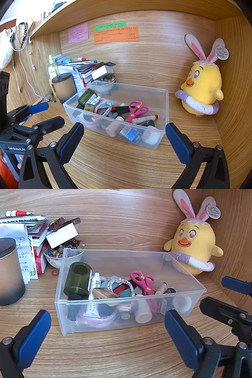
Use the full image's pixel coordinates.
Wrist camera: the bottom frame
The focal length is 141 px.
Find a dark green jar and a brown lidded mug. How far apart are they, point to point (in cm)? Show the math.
Dark green jar: pixel (77, 279), depth ≈ 21.7 cm
Brown lidded mug: pixel (0, 272), depth ≈ 19.0 cm
Gap across the image ≈ 13.8 cm
Depth gap = 21.7 − 19.0 = 2.7 cm
Distance = √(gap across the image² + depth gap²) = √(13.8² + 2.7²) = 14.1 cm
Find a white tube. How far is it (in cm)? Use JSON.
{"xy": [93, 293], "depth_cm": 20.9}
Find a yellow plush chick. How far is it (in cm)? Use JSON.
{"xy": [193, 245], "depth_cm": 34.0}
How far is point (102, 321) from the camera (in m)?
0.201
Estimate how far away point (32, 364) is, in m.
0.146
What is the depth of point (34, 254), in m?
0.284
